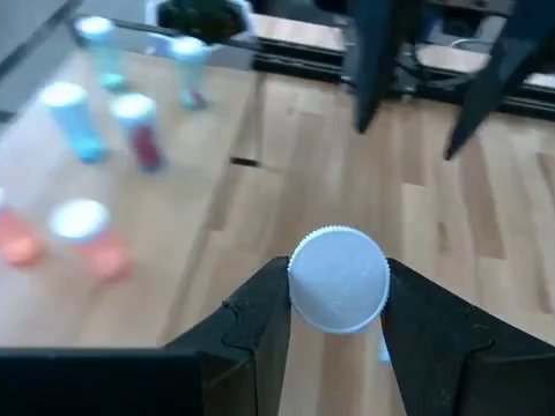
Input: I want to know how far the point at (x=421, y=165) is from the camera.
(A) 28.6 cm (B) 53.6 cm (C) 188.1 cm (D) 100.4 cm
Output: (B)
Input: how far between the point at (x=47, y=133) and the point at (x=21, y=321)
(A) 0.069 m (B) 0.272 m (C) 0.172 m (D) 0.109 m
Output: (C)
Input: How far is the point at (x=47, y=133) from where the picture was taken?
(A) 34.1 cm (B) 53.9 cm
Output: (A)
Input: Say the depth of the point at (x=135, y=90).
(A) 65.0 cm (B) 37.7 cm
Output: (B)
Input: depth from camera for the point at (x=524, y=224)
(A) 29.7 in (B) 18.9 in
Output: (B)
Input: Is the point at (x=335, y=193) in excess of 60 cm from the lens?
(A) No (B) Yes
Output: (A)
